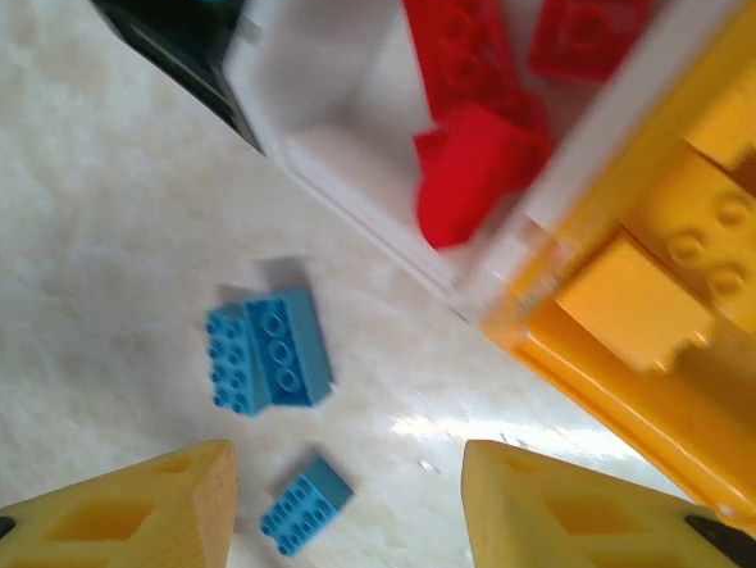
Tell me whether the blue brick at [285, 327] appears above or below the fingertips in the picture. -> Above.
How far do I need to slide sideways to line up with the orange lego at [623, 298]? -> Right by 0.093m.
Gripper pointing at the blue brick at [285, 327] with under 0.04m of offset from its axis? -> No.
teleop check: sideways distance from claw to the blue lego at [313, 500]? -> Left by 0.019m.
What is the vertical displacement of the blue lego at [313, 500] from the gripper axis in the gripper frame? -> Down by 0.175m.
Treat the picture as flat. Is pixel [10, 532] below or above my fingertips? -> Below.
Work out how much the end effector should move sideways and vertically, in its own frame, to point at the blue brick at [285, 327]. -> Left by 0.033m and down by 0.070m.
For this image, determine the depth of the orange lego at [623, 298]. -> 0.169m.
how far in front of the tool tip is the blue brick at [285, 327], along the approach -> 0.162m.
